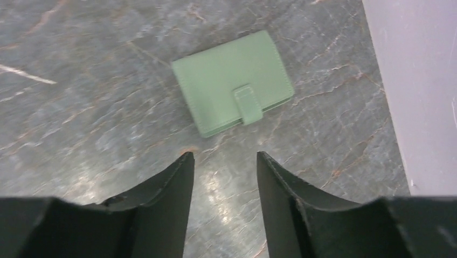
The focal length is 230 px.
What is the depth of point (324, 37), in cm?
26.9
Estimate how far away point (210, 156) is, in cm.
24.3
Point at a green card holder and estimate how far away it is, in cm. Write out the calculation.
Pixel: (232, 77)
Edge pixels: (186, 102), (283, 65)
Apparent span = √((283 - 186)² + (102 - 65)²) = 104 px
Actual span ≈ 10.5 cm
Depth = focal length × actual span / apparent span = 230 × 10.5 / 104 = 23.2 cm
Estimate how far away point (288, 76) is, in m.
0.259
